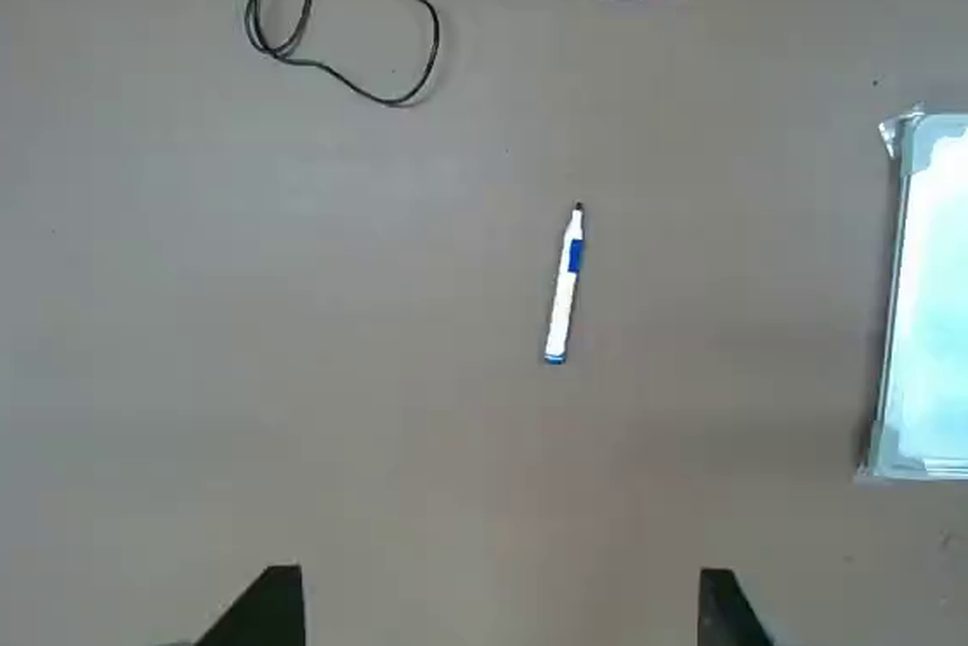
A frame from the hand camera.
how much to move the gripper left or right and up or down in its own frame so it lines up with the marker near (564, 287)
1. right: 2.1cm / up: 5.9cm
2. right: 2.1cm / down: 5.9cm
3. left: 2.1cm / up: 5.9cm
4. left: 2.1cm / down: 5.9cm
1.
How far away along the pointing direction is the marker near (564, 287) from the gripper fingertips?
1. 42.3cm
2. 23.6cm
1.
